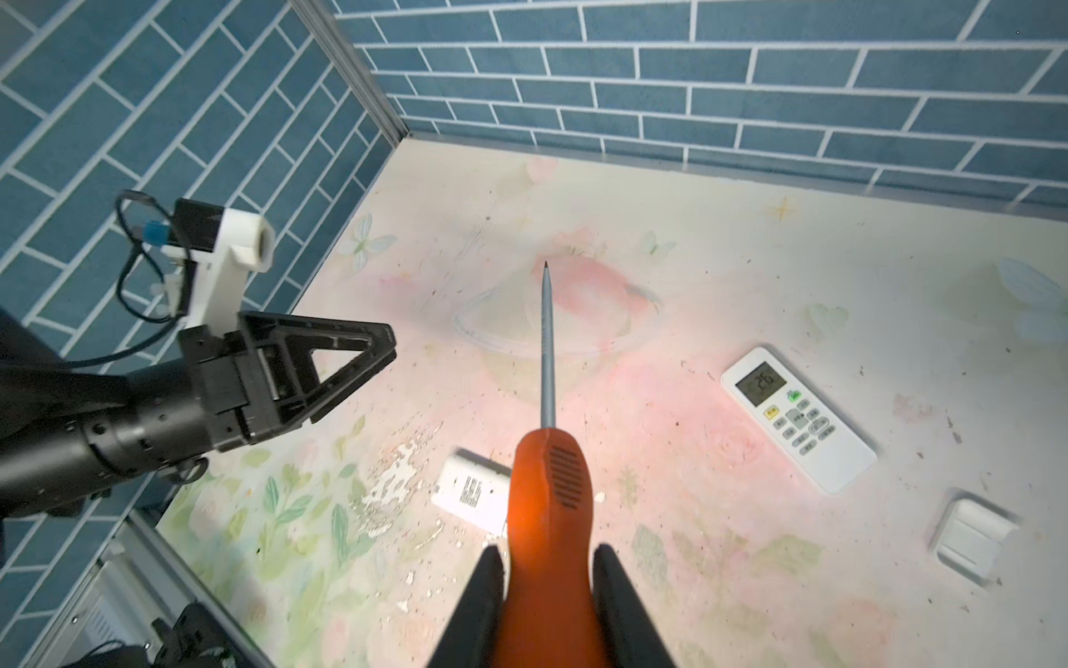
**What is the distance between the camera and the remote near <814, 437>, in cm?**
It's roughly 33.9 cm from the lens.

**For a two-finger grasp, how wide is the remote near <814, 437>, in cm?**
My estimate is 5.6 cm.

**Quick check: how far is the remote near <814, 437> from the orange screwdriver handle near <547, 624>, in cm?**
~36.7 cm

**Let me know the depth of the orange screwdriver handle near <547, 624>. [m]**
It's 0.066 m away.

